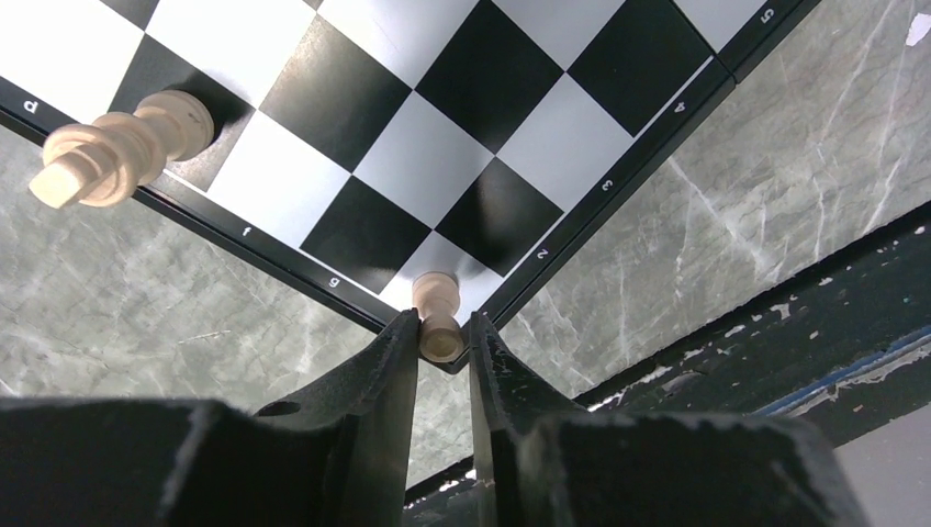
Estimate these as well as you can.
How close are the fingertips to the board at column 444, row 126, distance-wise?
(A) 0.11 metres
(B) 0.22 metres
(C) 0.03 metres
(D) 0.06 metres

(D) 0.06 metres

